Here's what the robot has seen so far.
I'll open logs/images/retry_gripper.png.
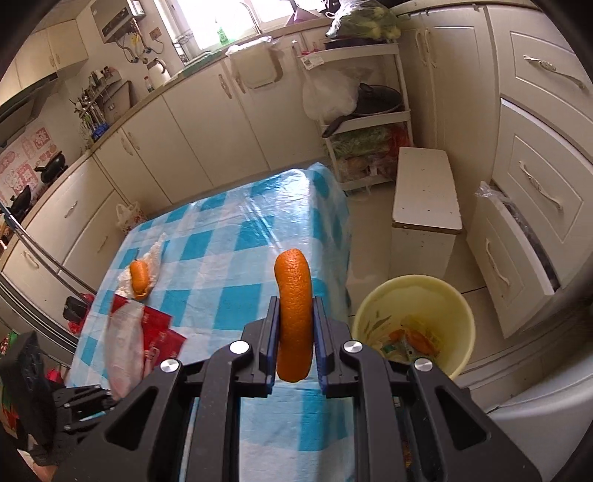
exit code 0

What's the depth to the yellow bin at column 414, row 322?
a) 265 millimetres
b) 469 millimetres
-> b
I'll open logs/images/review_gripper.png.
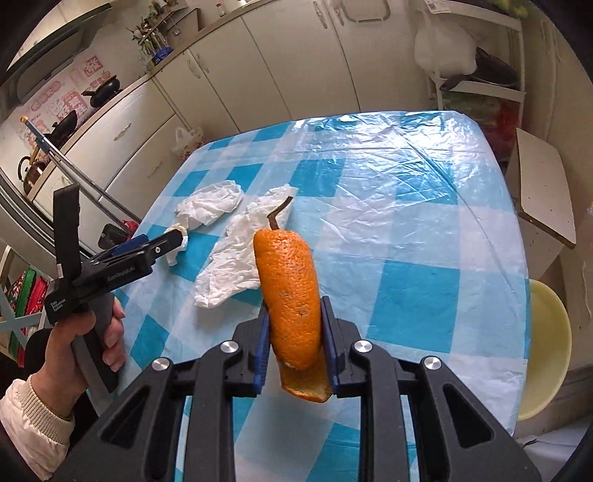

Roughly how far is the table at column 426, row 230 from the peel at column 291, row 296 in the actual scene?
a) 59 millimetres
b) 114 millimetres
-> b
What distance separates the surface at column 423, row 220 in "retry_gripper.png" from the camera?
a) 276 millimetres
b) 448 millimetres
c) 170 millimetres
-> b
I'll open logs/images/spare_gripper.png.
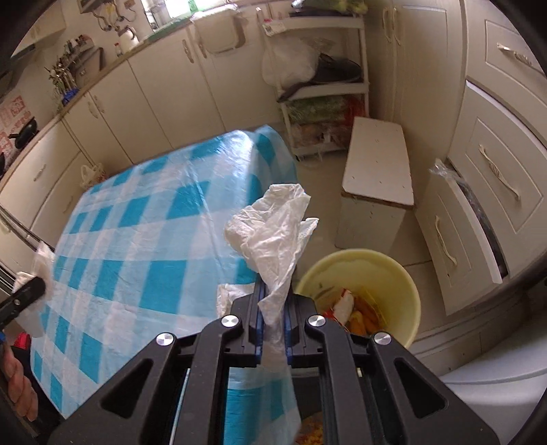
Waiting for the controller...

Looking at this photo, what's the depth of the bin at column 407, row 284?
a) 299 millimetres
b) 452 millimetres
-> a
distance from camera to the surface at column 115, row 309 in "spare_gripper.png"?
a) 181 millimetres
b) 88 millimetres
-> a
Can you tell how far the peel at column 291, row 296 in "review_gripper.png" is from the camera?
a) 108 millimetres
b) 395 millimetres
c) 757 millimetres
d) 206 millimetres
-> a
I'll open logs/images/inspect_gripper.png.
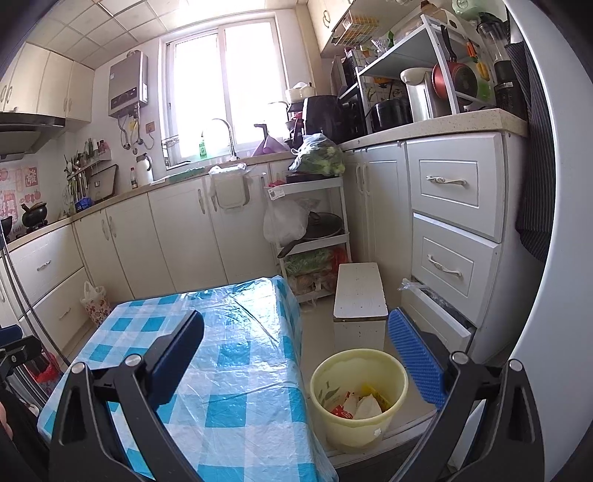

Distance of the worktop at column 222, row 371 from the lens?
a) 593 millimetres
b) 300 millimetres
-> b
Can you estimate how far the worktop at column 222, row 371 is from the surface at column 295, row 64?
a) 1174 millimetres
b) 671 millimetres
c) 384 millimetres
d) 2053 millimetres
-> d
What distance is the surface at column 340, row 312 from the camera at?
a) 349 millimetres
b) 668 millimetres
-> b
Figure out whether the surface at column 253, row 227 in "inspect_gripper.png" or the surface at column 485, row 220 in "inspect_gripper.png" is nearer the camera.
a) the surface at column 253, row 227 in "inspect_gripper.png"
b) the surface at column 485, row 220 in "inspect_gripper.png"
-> b
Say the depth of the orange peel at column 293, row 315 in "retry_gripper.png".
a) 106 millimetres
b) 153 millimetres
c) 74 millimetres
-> a
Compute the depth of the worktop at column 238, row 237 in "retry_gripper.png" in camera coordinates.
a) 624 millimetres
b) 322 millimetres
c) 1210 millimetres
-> b
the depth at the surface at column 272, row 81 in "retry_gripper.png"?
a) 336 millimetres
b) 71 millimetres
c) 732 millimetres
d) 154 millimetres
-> c
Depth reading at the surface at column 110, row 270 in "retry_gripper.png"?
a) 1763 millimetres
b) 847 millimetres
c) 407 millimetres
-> c
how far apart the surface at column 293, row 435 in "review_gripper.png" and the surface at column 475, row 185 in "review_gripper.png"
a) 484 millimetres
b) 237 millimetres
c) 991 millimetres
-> b
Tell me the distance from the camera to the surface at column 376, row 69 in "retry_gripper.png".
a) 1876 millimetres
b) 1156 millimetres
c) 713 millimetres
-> c
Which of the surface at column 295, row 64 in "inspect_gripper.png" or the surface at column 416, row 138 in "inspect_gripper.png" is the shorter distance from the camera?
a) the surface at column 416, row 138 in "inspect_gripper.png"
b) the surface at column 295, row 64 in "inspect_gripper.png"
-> a
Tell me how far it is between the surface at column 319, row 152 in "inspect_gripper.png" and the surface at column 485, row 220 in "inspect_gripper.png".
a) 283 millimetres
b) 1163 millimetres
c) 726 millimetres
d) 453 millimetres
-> c
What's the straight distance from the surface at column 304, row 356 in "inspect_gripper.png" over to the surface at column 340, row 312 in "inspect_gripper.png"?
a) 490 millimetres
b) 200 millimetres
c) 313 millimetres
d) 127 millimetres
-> c
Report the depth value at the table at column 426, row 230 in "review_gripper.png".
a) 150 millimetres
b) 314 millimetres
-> a
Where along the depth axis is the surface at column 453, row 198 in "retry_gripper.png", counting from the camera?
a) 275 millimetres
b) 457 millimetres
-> b
